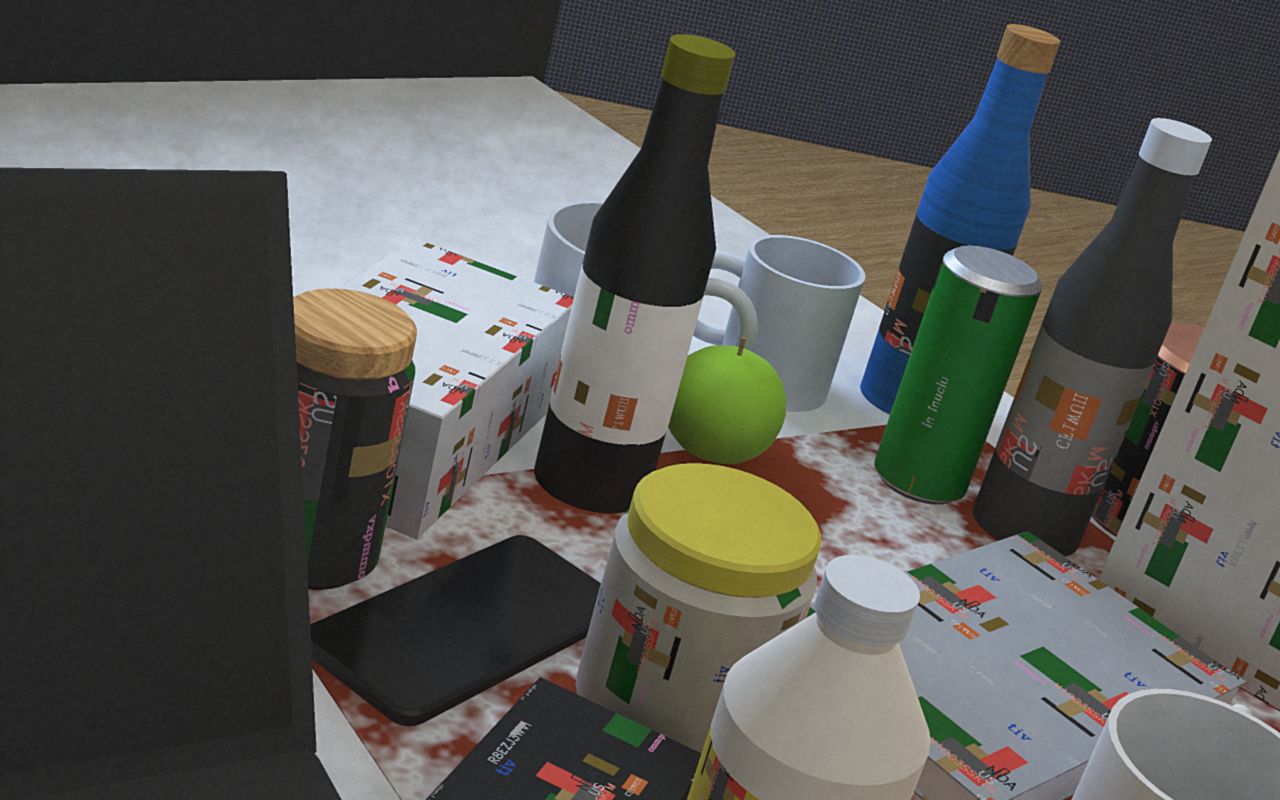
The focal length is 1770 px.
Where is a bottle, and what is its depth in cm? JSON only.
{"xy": [638, 295], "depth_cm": 81.5}
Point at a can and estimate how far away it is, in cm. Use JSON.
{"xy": [957, 373], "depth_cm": 91.7}
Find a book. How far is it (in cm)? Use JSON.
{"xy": [1031, 669], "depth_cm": 79.9}
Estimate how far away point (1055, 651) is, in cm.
81.7
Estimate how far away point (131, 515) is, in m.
0.62
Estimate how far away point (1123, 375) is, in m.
0.89
